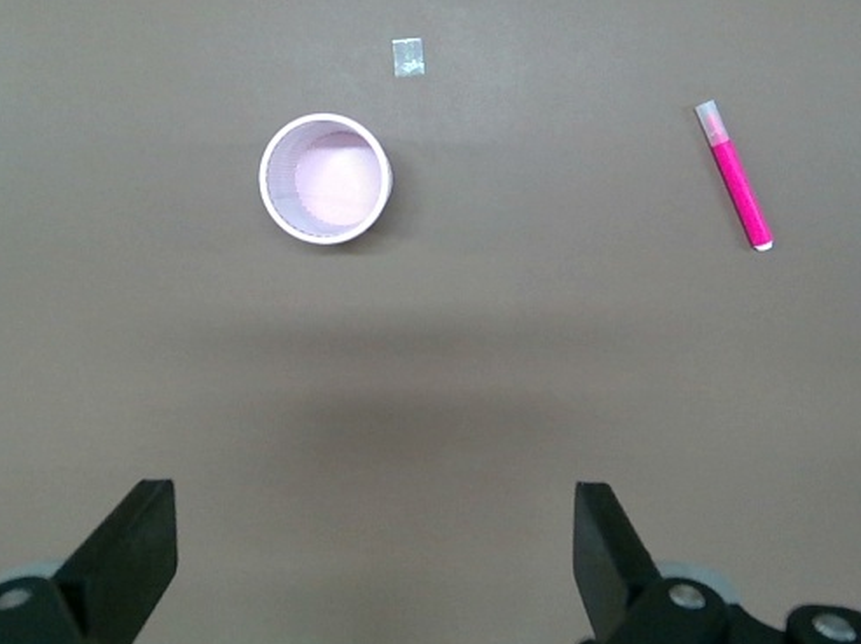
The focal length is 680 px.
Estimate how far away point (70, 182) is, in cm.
57.0
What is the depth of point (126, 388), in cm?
59.2
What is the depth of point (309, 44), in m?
0.55
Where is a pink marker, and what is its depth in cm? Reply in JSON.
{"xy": [757, 229], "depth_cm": 55.0}
